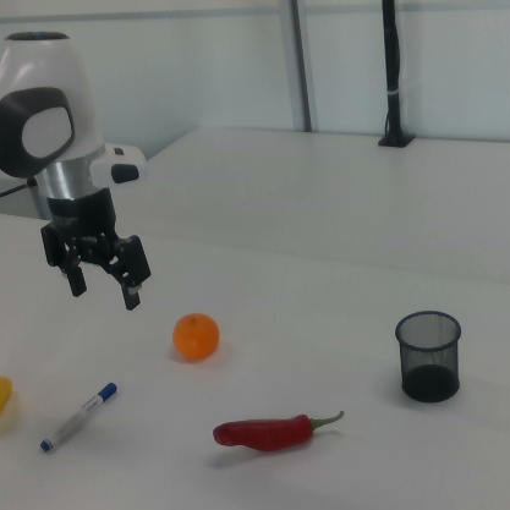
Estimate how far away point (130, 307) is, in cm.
97.2
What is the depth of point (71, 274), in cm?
99.7
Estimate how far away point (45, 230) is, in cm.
96.6
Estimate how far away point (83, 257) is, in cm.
96.0
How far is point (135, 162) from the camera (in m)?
0.888
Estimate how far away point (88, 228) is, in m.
0.905
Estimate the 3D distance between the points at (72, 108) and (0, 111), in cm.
10.1
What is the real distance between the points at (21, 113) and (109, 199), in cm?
19.1
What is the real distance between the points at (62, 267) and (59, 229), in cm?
9.0
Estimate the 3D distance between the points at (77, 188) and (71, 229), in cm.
5.8
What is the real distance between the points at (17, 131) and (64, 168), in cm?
10.9
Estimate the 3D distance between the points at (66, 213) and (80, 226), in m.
0.022
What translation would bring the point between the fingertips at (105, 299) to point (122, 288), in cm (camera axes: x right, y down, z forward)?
3.4, -1.5, -4.7
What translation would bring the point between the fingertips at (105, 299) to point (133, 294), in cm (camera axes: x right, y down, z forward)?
4.6, -0.7, -4.0
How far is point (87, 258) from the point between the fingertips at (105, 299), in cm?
7.0
